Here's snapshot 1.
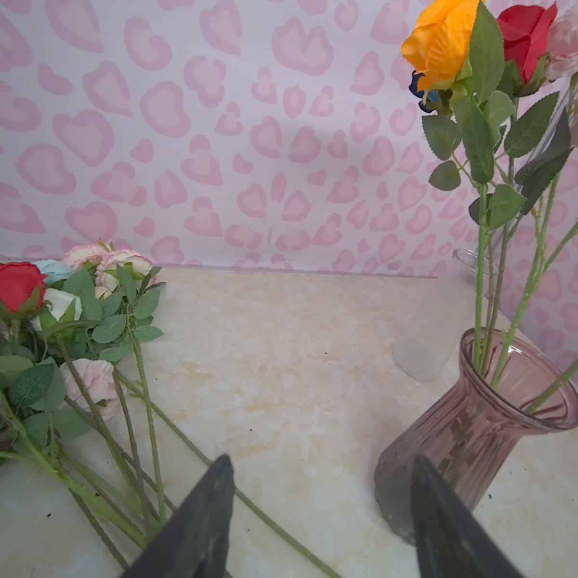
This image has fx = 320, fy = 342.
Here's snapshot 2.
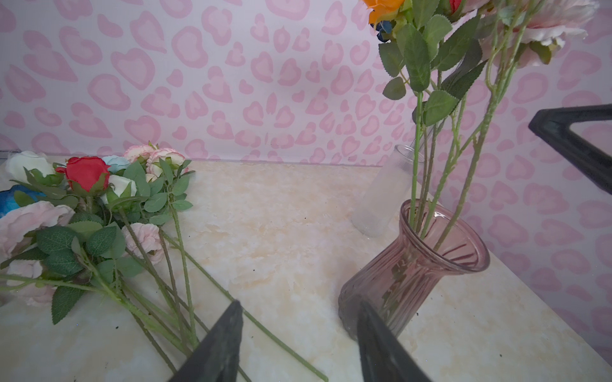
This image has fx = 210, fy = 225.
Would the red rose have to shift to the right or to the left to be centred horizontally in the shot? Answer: right
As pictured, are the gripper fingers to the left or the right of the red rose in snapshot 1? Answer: left
